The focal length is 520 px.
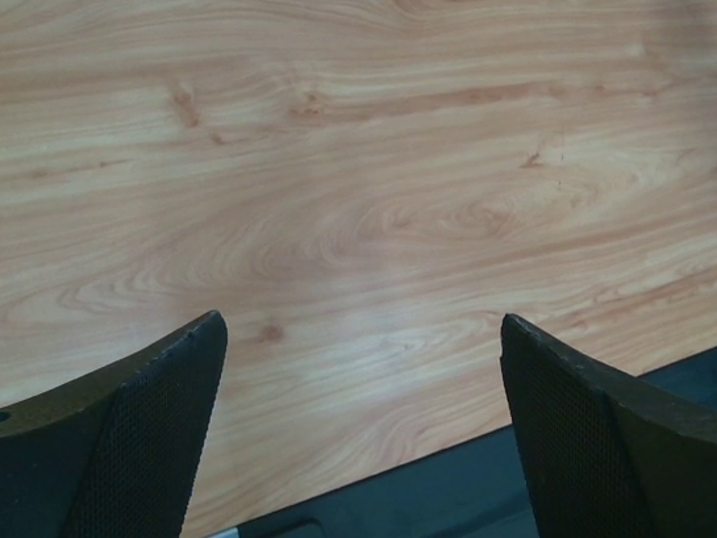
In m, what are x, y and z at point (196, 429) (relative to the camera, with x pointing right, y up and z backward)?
(-0.039, -0.039, -0.126)

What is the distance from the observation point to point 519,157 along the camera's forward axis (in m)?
0.432

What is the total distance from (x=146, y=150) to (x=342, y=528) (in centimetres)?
29.0

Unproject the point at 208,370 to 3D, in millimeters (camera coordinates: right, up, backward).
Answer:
(-39, -26, -135)

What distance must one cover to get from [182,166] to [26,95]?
105mm

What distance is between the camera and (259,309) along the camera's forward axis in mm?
357

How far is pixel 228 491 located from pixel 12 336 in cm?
16.5

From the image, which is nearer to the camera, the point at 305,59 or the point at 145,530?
the point at 145,530

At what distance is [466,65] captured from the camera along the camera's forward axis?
42.7 centimetres

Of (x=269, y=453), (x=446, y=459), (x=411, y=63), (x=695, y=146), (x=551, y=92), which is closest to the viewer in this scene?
(x=269, y=453)

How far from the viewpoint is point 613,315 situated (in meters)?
0.443

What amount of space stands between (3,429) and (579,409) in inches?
3.65

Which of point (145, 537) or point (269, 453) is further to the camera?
point (269, 453)

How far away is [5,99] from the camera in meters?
0.324

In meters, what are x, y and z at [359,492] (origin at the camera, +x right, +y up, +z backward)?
(0.001, -0.156, -0.361)

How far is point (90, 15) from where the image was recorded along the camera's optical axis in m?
0.344

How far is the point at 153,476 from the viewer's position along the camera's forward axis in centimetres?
10.1

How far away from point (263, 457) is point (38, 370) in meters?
0.150

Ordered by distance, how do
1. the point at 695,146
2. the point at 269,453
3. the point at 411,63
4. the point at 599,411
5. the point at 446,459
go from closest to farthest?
the point at 599,411 → the point at 269,453 → the point at 446,459 → the point at 411,63 → the point at 695,146

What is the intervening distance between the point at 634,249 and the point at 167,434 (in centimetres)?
45.7

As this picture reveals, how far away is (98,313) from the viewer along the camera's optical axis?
1.072 feet

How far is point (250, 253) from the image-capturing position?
35.9 cm

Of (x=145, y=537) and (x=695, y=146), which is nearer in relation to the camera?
(x=145, y=537)
